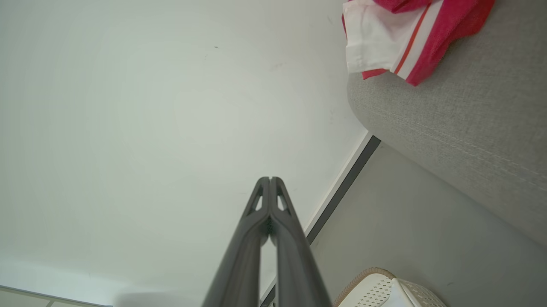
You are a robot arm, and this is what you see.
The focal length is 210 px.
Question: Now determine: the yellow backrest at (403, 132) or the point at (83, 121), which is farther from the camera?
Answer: I don't see the yellow backrest anywhere in the frame.

Question: which one is more distant the point at (187, 88) or the point at (427, 161)
Answer: the point at (187, 88)

Question: Point to the clothing.
Answer: (397, 38)

Question: I need to know if the point at (60, 259) is closer than 200 cm to the camera.
Answer: yes

Question: Camera-to-seat at (470, 128) range (centimeters)?
Answer: 17.0 cm

